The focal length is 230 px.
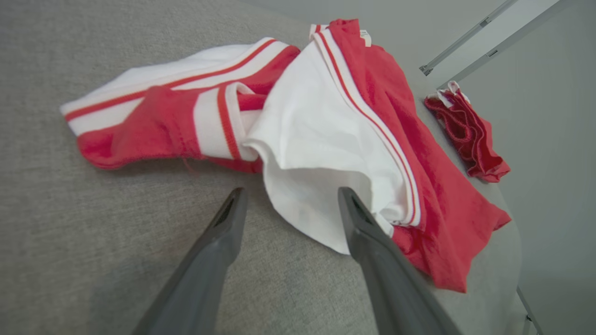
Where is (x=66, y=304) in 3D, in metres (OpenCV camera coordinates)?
(-0.079, 0.049, 0.074)

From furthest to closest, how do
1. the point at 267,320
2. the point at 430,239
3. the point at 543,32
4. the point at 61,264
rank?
1. the point at 543,32
2. the point at 430,239
3. the point at 267,320
4. the point at 61,264

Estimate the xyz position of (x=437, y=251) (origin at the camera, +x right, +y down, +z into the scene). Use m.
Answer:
(0.099, 0.063, 0.161)

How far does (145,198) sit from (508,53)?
1.185 m

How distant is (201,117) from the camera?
0.090 metres

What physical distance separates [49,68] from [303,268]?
164 mm

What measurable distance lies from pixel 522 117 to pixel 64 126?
1145 mm

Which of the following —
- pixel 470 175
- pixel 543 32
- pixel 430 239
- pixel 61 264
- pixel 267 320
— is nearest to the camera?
pixel 61 264

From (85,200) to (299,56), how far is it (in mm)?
132

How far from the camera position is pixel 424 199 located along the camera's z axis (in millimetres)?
163

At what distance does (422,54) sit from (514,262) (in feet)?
2.965

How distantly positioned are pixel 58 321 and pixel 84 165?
58mm

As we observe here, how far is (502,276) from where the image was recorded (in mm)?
278

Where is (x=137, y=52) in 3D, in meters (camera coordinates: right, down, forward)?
(-0.096, -0.067, 0.134)

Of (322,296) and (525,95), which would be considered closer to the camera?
(322,296)

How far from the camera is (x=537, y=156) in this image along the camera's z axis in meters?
0.760

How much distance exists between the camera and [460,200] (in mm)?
244

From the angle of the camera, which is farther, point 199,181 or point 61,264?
point 199,181

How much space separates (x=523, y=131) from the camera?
2.568 ft

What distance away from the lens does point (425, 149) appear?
0.766ft

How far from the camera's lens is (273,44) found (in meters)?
0.172

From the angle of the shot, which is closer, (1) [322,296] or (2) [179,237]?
(2) [179,237]

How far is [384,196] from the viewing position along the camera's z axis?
14.1 cm
